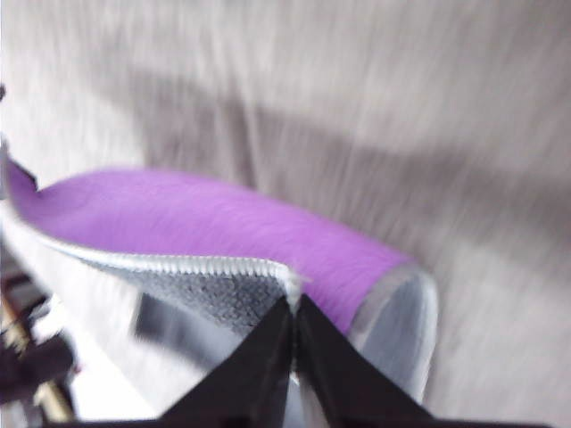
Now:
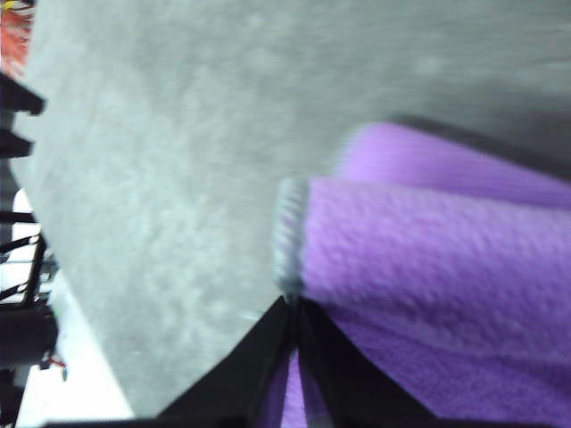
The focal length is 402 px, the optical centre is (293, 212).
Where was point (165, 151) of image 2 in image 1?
hidden
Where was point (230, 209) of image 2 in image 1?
hidden
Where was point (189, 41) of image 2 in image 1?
[57, 129]
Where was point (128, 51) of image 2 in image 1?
[33, 139]
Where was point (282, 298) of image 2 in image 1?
on the gripper
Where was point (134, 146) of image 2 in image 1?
hidden
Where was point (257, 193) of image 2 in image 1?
hidden
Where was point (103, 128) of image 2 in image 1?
hidden
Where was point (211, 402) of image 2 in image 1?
on the gripper
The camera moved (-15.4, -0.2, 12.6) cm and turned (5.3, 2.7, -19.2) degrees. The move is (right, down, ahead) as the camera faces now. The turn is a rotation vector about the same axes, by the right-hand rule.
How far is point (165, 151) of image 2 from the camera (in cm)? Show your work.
Same point in image 1: hidden, so can't triangulate
Depth ≈ 31.0 cm
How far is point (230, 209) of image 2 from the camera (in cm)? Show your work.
Same point in image 1: hidden, so can't triangulate
Depth ≈ 24.6 cm
